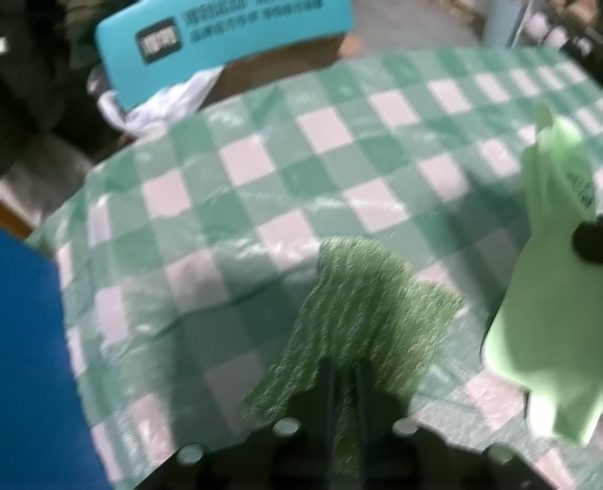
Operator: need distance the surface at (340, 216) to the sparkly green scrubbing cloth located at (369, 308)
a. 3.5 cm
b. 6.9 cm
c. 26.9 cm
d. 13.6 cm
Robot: b
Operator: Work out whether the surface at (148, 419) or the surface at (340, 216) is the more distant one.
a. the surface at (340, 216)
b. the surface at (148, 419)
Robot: a
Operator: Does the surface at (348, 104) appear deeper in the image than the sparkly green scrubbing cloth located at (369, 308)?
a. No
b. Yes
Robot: b
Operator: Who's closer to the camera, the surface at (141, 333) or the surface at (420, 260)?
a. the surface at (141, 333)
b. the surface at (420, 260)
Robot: a
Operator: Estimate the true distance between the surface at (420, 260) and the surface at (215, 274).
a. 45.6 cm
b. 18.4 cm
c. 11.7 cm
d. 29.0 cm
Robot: c
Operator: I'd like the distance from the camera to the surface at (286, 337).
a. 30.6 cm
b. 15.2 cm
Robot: b
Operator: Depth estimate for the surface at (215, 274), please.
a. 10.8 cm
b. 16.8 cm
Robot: b
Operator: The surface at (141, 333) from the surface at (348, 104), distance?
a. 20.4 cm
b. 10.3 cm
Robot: a
